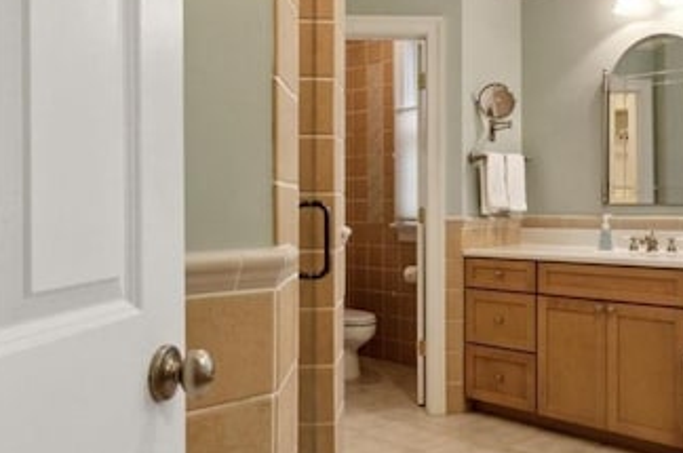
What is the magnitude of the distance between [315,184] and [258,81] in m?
0.77

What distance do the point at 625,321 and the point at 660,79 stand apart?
1.35m

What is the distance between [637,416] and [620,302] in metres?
0.49

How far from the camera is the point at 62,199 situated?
0.59 metres

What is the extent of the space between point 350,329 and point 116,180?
3.30 metres

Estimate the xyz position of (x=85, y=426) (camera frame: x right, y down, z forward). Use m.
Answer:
(-0.22, 0.18, 0.61)

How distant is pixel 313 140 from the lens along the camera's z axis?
176 centimetres

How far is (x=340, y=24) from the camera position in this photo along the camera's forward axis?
1.82m

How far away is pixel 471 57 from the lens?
3222 millimetres

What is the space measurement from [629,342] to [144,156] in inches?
93.7

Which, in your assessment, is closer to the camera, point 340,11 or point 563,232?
point 340,11

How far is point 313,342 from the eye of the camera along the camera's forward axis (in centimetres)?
179

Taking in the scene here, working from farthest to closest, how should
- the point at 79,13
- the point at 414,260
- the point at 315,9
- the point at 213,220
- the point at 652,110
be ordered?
the point at 414,260
the point at 652,110
the point at 315,9
the point at 213,220
the point at 79,13

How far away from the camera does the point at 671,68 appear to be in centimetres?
290

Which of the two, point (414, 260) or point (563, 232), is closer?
point (563, 232)

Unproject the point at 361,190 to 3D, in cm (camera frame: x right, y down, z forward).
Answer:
(18, -27, 456)

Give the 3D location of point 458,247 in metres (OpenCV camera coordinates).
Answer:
(0.64, 0.11, 3.19)

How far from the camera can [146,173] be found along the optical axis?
2.32 ft

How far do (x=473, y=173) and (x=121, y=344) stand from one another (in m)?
2.76

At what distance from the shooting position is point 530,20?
11.3 feet

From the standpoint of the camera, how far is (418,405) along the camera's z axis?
3327 mm

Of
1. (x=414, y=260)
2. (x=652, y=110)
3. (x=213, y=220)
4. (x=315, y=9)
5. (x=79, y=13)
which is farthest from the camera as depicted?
(x=414, y=260)

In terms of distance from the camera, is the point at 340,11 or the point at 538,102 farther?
the point at 538,102
